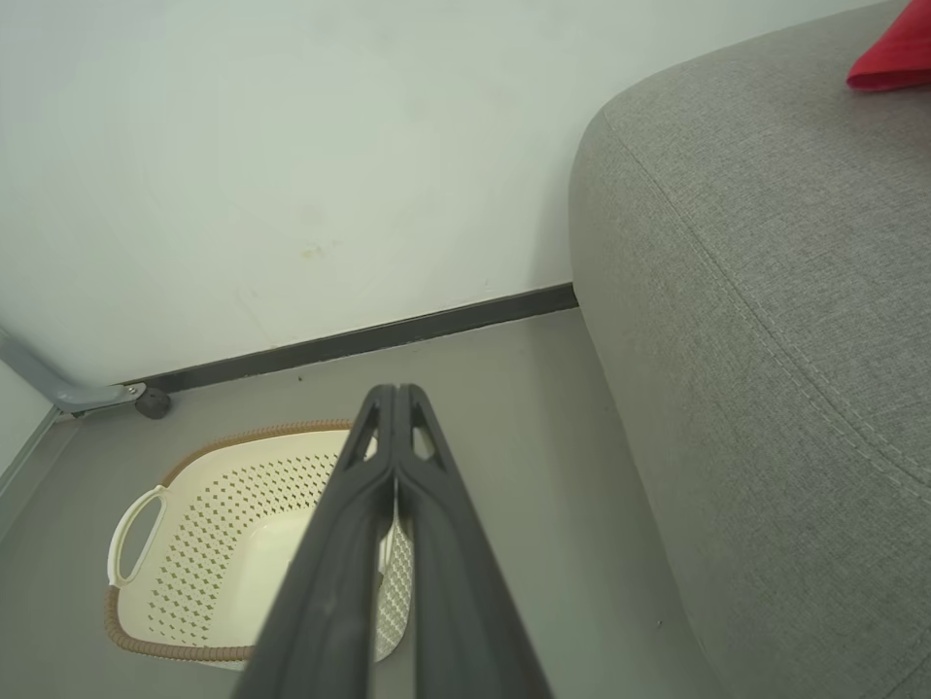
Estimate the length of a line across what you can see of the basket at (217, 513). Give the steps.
Real size ≈ 24.0 cm
Opposite edges: (155, 655), (253, 432)
Apparent size = √((253 - 155)² + (655 - 432)²) = 244 px
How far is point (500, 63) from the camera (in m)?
0.523
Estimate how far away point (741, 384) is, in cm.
23.4
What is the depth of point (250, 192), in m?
0.656
